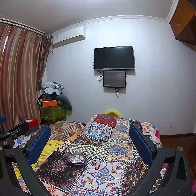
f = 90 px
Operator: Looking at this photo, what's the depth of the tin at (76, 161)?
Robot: 0.40 m
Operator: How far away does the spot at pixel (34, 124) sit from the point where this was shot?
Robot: 1.07 m
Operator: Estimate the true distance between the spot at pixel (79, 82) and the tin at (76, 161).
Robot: 1.62 m
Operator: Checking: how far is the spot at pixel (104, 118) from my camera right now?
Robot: 1.00 m
